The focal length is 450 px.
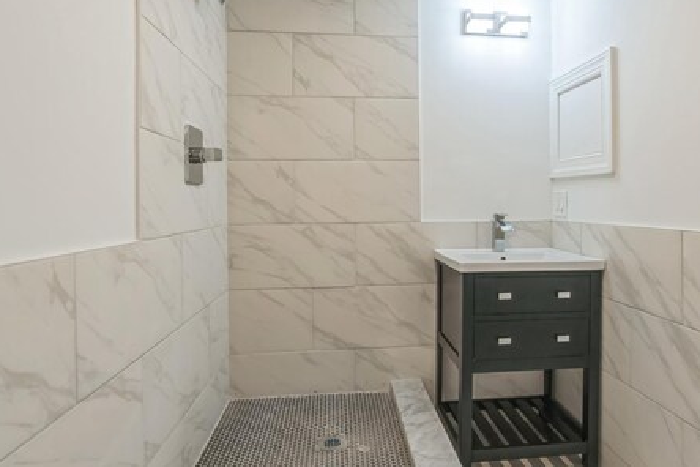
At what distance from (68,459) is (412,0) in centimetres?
220

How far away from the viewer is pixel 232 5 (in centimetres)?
217

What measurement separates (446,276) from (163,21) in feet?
4.99

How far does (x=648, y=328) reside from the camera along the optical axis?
150 cm

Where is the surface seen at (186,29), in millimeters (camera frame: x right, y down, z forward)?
(-581, -740, 1636)

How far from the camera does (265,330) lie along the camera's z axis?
2280 mm

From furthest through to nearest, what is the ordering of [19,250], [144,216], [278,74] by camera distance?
[278,74] → [144,216] → [19,250]

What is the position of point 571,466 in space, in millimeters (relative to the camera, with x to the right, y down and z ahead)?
(943, 978, 1892)

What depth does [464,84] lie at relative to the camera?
2.23 meters

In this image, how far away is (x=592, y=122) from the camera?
1.86 metres

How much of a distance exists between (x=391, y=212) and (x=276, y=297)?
2.29ft

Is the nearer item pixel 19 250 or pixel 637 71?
pixel 19 250

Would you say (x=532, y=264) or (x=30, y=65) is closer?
(x=30, y=65)

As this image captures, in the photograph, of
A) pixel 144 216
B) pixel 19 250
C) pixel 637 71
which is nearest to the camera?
pixel 19 250

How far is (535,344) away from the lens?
1.77 m

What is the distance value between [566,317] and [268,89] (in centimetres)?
171

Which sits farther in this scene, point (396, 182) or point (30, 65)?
point (396, 182)

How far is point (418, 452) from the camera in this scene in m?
1.66

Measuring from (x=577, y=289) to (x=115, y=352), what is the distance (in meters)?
1.61

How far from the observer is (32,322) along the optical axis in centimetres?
85

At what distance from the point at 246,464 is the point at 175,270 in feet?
2.49

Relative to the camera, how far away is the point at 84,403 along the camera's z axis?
1.01 m

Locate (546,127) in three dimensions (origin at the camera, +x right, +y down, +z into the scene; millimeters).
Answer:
(1040, -563, 2240)
